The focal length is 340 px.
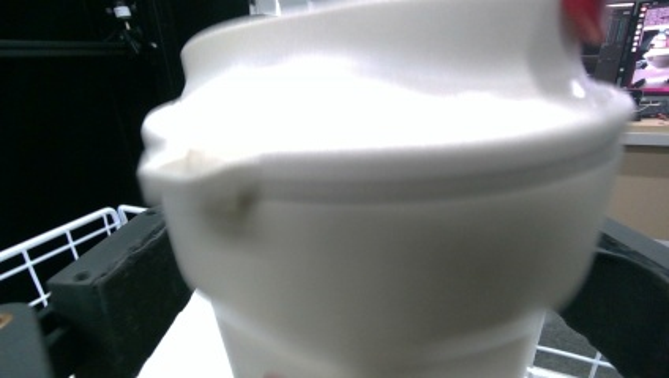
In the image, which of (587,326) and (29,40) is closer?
(587,326)

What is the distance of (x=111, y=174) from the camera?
3.710 feet

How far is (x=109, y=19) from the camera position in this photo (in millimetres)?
1051

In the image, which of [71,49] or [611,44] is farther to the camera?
[611,44]

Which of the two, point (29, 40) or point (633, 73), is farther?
point (633, 73)

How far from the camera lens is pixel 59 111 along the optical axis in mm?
954

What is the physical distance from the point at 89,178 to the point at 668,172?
6.277 feet

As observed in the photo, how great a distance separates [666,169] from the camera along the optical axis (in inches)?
45.93

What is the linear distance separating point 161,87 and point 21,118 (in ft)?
1.208

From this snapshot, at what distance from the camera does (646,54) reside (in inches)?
55.11

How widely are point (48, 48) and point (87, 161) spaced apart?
0.328m

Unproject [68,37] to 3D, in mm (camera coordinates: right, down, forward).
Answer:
(-741, -425, 951)

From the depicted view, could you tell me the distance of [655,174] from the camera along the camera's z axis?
3.877ft

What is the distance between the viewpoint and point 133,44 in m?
1.071

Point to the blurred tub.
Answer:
(379, 237)

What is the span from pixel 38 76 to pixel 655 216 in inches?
78.72

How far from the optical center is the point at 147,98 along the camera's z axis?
114.7 centimetres

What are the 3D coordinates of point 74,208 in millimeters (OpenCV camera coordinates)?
(-789, 61, 1037)
